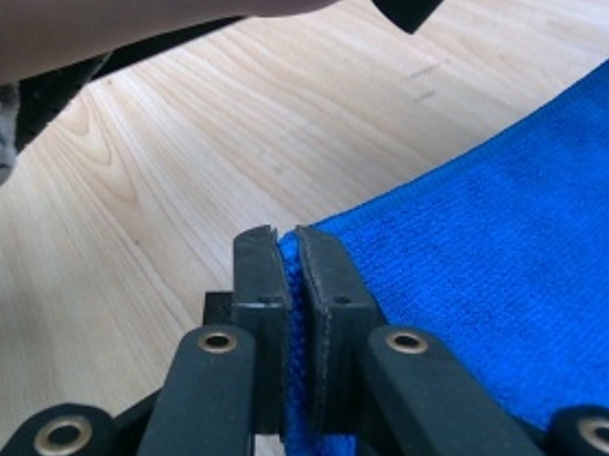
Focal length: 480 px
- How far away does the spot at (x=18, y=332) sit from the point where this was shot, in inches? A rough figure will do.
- Approx. 7 in
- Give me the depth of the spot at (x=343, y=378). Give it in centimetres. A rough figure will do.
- Approx. 8 cm
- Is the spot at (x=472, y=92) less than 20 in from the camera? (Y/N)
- Y
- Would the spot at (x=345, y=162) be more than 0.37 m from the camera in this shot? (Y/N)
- N
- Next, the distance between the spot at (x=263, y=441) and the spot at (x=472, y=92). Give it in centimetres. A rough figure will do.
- Approx. 22 cm
